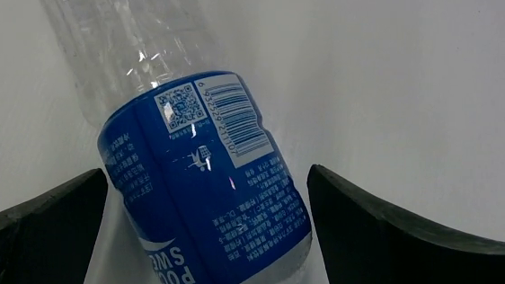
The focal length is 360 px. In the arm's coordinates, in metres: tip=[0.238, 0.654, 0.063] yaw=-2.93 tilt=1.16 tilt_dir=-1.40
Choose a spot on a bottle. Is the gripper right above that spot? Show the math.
Bottle: at (199, 199)
Going straight down, the gripper lands at: (206, 174)
Gap right in the picture ≈ -0.004 m
Gap up in the picture ≈ -0.013 m
Picture right, in the arm's axes = (cos(yaw), sin(yaw)) = (cos(-2.93), sin(-2.93)) = (-0.978, -0.210)
Picture up, in the arm's axes = (-sin(yaw), cos(yaw)) = (0.210, -0.978)
Move = gap right * picture right + gap up * picture up = -0.004 * (-0.978, -0.210) + (-0.013) * (0.210, -0.978) = (0.001, 0.014) m
Goal = tip + move = (0.238, 0.654) + (0.001, 0.014) = (0.239, 0.668) m
Distance to move = sqrt(0.001^2 + 0.014^2) = 0.014 m
Lined up (within 0.02 m)? 0.014 < 0.02, so yes
